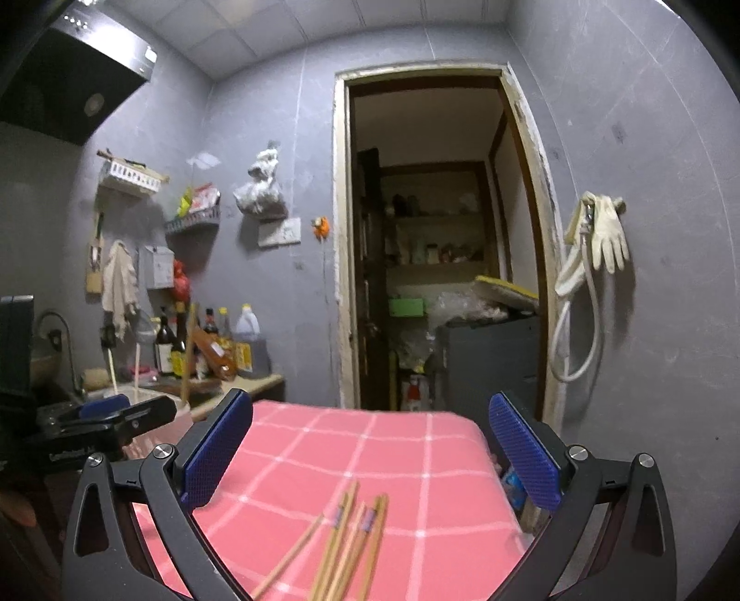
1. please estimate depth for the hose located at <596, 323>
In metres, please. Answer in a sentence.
The estimated depth of the hose located at <596, 323> from the camera is 0.635 m.
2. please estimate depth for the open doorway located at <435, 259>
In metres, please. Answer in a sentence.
The estimated depth of the open doorway located at <435, 259> from the camera is 2.127 m.
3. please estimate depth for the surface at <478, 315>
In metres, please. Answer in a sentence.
The estimated depth of the surface at <478, 315> from the camera is 1.275 m.
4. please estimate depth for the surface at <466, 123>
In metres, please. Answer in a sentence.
The estimated depth of the surface at <466, 123> from the camera is 1.570 m.
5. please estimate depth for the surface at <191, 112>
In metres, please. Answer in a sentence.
The estimated depth of the surface at <191, 112> from the camera is 0.984 m.
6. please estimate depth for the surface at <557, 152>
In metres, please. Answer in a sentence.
The estimated depth of the surface at <557, 152> from the camera is 0.736 m.
